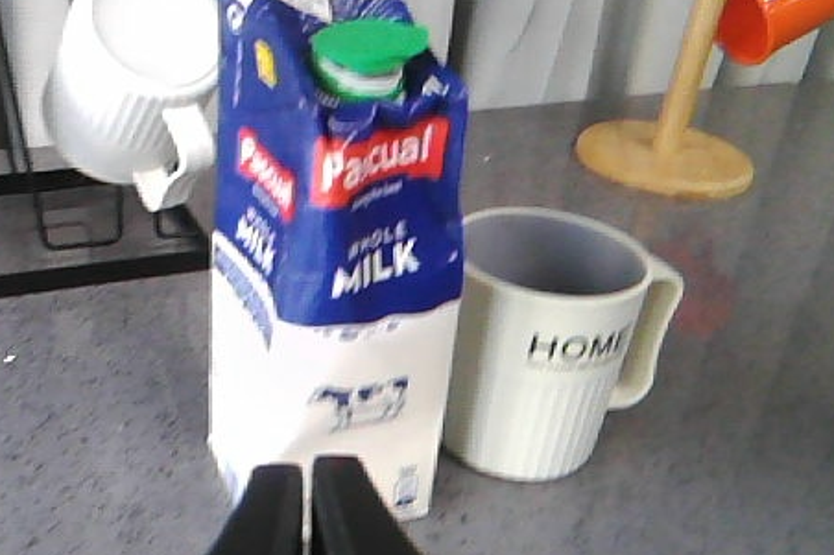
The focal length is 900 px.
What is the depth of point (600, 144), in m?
0.70
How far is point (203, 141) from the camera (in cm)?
42.2
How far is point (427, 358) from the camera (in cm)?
31.5
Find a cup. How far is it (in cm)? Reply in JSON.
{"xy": [569, 303], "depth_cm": 33.7}
